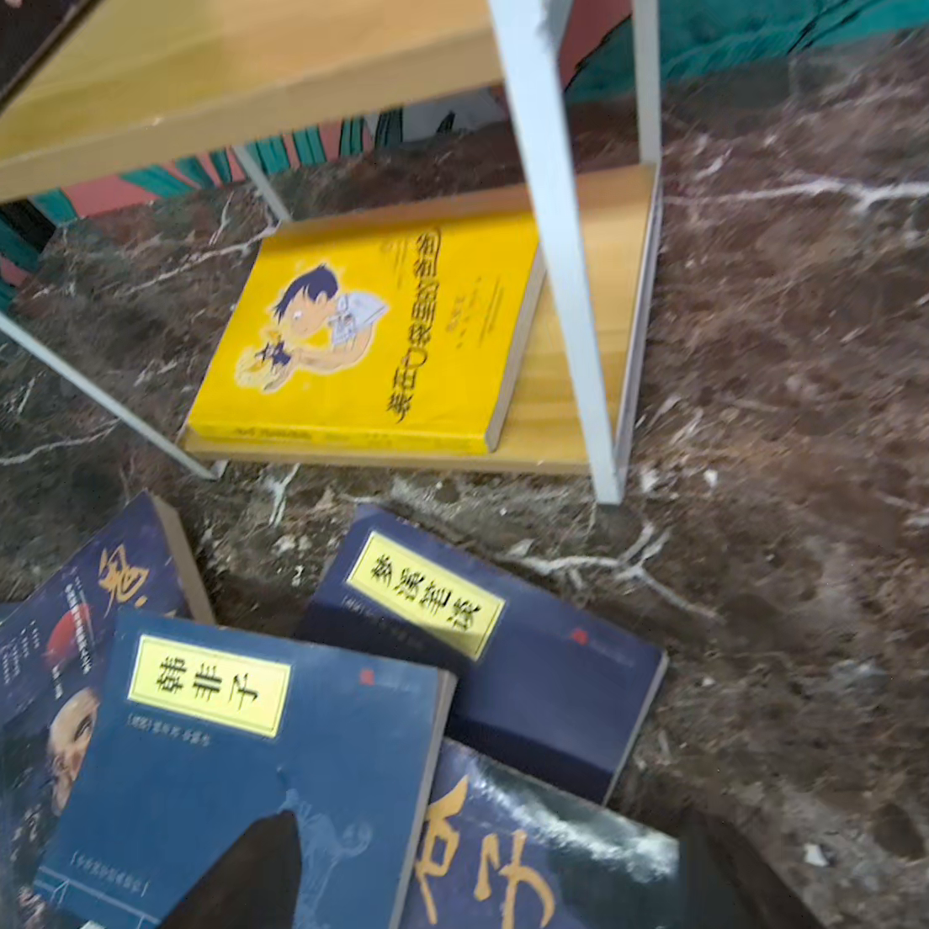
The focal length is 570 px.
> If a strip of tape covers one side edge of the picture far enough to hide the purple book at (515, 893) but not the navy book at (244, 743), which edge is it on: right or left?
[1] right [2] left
[1]
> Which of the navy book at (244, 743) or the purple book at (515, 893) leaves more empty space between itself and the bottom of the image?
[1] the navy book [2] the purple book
[1]
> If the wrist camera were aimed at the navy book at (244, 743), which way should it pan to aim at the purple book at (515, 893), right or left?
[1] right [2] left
[1]
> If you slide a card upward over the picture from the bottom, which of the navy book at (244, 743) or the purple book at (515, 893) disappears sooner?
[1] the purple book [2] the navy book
[1]
